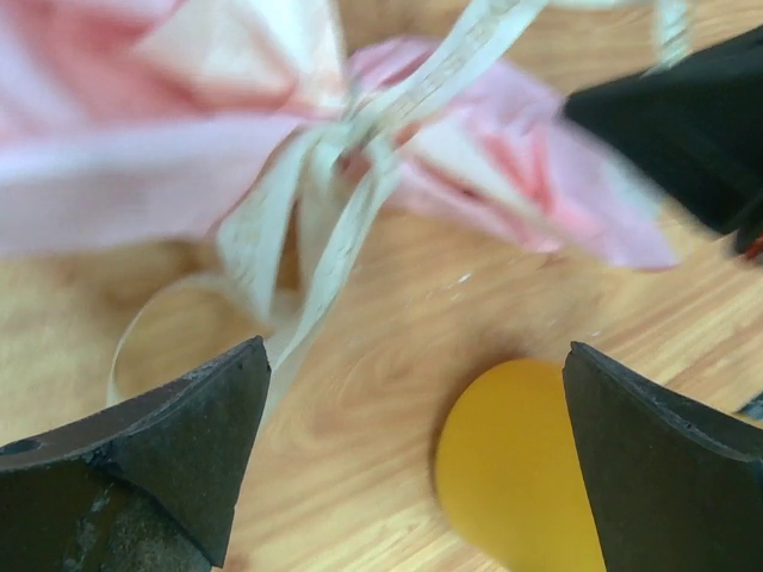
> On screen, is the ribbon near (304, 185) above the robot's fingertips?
yes
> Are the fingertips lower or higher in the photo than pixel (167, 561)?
higher
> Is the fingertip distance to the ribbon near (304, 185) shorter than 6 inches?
yes
